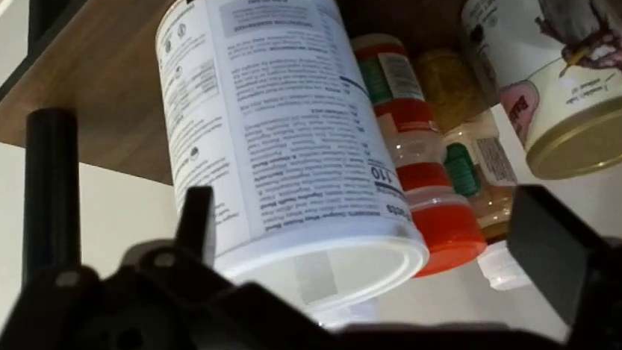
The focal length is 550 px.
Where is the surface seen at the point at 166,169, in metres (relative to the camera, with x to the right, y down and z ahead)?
(-0.108, -0.004, 0.403)

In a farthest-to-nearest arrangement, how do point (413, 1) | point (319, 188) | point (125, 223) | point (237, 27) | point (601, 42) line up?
1. point (125, 223)
2. point (413, 1)
3. point (601, 42)
4. point (237, 27)
5. point (319, 188)

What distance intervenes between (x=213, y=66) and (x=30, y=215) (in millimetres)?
138

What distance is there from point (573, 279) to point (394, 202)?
8.9 centimetres

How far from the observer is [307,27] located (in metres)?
0.24

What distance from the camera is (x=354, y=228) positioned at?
19.7 centimetres

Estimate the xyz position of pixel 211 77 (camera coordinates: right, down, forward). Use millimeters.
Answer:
(-43, -42, 231)

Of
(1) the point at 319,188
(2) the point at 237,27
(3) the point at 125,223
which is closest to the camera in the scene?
(1) the point at 319,188

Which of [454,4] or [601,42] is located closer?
[601,42]

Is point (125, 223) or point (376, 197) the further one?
point (125, 223)

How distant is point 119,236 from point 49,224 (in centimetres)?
62.2

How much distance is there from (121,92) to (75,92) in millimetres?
25

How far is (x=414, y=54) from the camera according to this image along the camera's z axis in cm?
34.5

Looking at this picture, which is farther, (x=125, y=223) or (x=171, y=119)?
(x=125, y=223)

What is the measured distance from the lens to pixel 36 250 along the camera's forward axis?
0.27m

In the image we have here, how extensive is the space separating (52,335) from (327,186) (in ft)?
0.41

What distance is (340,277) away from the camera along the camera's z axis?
0.867 feet

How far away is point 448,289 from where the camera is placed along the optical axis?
54.0 cm

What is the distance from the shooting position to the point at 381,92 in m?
0.30

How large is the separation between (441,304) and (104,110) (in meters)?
0.37

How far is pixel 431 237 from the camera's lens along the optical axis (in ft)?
0.86

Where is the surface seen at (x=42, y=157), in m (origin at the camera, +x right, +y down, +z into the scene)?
(-0.152, -0.010, 0.297)

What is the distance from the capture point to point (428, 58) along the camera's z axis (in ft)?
1.12
